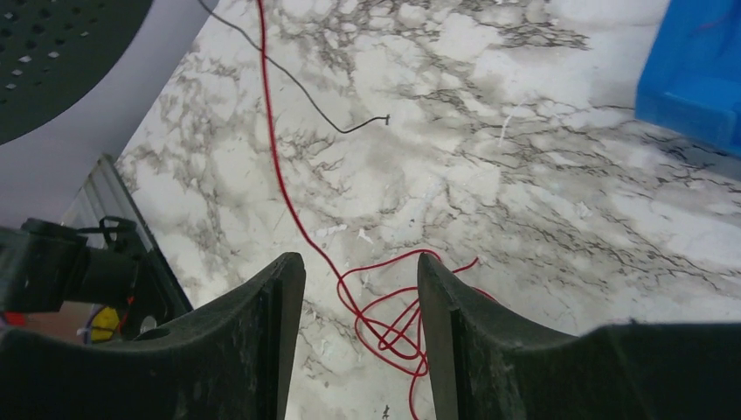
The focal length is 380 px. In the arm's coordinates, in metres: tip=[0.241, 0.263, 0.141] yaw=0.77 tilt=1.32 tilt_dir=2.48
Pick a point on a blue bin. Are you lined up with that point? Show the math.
Blue bin: at (688, 98)
Going straight down, the gripper lands at: (463, 307)
Error right in the picture ~ 0.133 m
Error up in the picture ~ 0.072 m
Picture right, in the arm's axes = (cos(yaw), sin(yaw)) = (cos(0.77), sin(0.77)) = (0.718, 0.696)
Picture up, in the arm's axes = (-sin(yaw), cos(yaw)) = (-0.696, 0.718)
Move = error right * picture right + error up * picture up = 0.133 * (0.718, 0.696) + 0.072 * (-0.696, 0.718) = (0.045, 0.144) m
Goal = tip + move = (0.241, 0.263) + (0.045, 0.144) = (0.286, 0.407) m
Distance to move = sqrt(0.045**2 + 0.144**2) = 0.151 m
Lined up (within 0.02 m)? 0.151 >= 0.02, so no
